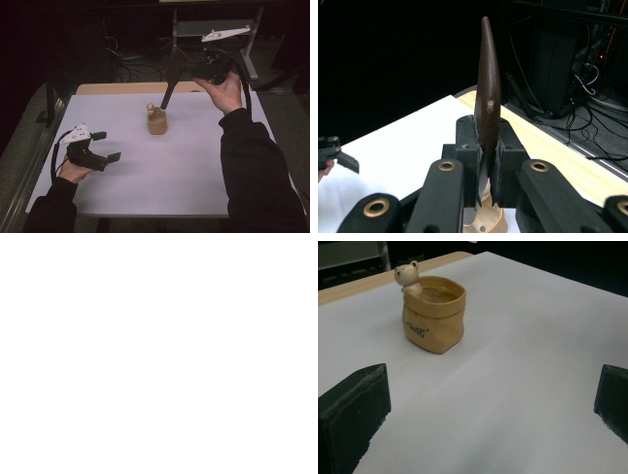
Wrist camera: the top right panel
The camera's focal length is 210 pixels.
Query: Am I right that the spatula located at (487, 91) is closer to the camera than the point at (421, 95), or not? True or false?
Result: true
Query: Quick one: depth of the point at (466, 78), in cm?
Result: Close to 142.7 cm.
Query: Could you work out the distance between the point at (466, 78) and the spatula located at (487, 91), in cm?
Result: Just about 136.9 cm.
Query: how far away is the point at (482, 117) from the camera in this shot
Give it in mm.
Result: That's 82 mm.
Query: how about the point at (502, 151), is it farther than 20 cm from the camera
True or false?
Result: false
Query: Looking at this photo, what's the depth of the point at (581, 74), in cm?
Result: Depth: 145.3 cm.
